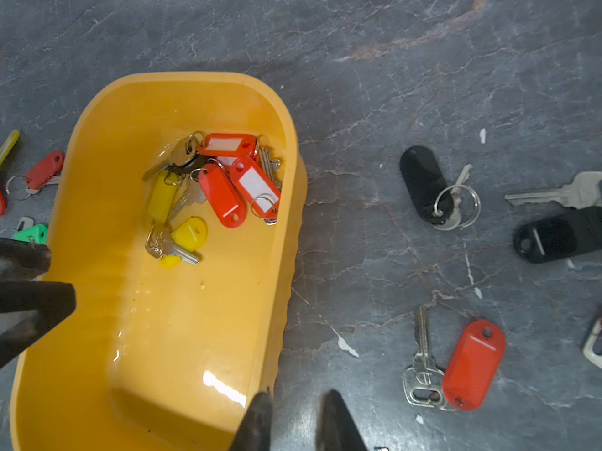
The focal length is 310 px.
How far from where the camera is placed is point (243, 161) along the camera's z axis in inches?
8.79

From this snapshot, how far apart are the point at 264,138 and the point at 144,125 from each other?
0.092m

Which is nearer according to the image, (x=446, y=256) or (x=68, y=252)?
(x=446, y=256)

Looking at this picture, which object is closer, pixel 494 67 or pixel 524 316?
pixel 524 316

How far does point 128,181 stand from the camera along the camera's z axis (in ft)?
0.788

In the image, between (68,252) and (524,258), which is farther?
(68,252)

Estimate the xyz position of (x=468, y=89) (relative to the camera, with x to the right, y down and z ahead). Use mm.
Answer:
(108, -82, 199)

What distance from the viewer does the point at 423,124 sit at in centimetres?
20.5

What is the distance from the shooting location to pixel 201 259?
0.777 ft

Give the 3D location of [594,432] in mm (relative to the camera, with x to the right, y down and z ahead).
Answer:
(151, 100, 161)

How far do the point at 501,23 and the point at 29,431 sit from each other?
0.393m

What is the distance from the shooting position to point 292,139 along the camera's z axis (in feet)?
0.518

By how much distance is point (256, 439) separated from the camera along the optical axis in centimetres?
7.2

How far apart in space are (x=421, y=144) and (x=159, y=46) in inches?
9.76

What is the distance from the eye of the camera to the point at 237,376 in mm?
217

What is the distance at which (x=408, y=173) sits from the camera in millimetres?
201

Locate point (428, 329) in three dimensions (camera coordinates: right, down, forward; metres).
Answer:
(0.078, 0.059, 0.189)

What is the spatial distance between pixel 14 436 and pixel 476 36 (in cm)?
38.3

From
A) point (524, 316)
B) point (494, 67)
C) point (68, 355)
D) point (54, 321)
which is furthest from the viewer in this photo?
point (68, 355)

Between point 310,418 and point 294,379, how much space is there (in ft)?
0.080

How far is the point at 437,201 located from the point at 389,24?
4.95 inches

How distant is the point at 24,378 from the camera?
0.197 m

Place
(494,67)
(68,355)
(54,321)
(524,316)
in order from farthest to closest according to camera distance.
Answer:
(68,355) > (494,67) > (524,316) > (54,321)
